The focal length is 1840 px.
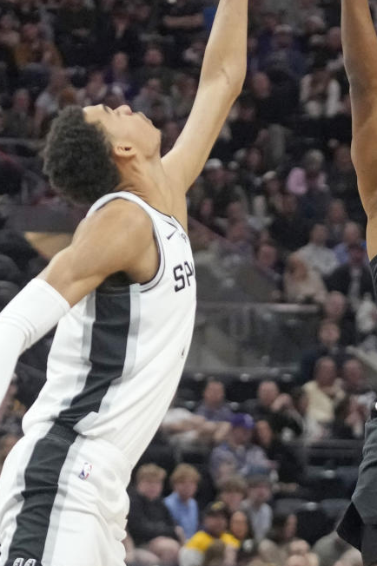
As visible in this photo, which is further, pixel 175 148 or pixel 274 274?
pixel 274 274

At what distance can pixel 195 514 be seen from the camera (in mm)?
12633

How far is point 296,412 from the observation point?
14.4 meters

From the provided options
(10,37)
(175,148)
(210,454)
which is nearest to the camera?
(175,148)

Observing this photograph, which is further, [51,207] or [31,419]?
[51,207]

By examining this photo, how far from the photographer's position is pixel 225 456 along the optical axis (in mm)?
13437

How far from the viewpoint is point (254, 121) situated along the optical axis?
18886 millimetres

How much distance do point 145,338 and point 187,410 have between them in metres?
9.10

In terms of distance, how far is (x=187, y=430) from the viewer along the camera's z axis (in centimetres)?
1374

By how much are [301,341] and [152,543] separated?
3.66m

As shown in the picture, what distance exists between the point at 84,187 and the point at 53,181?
0.17m

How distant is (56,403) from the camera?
504 centimetres

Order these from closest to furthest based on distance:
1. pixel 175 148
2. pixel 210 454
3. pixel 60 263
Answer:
pixel 60 263
pixel 175 148
pixel 210 454

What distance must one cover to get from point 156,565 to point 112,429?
22.4 ft

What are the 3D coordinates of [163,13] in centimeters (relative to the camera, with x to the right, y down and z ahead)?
(-27, -292, 2005)

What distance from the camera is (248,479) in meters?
13.1

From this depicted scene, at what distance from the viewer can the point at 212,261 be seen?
1456cm

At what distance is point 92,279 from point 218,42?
1.36 m

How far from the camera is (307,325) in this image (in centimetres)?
1527

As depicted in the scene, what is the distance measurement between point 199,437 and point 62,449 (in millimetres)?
8781

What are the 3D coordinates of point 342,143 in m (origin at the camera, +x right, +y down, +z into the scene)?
(1.59, -1.44, 19.02)

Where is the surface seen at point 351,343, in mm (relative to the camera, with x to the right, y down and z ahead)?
(1391, 516, 15716)
